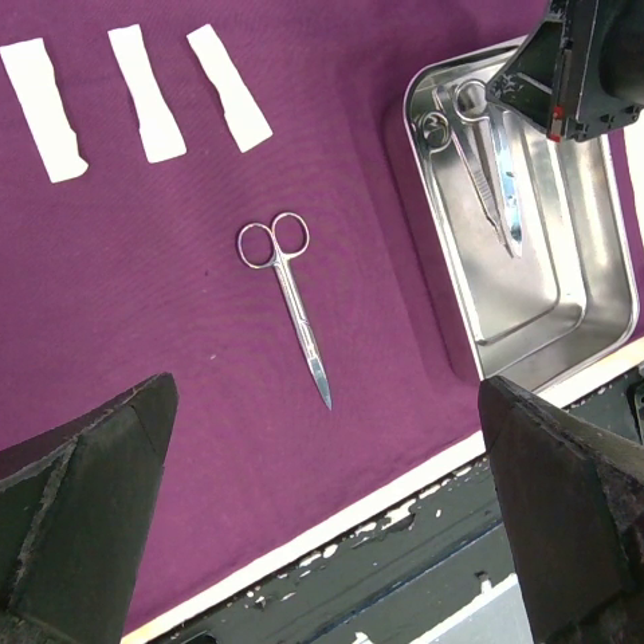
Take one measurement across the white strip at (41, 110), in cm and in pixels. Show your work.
Actual span ≈ 2.0 cm
Endpoints: (25, 117), (60, 103)
Span in the image = sqrt((60 - 25)^2 + (117 - 103)^2) = 38 px
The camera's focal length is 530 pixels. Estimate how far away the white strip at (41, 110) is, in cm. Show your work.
Depth = focal length * actual span / span in the image = 530 * 2.0 / 38 = 27.9 cm
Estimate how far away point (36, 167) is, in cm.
28.6
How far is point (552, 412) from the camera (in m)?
0.11
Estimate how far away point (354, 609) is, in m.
0.40
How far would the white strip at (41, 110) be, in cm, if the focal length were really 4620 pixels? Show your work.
Depth = focal length * actual span / span in the image = 4620 * 2.0 / 38 = 243.2 cm
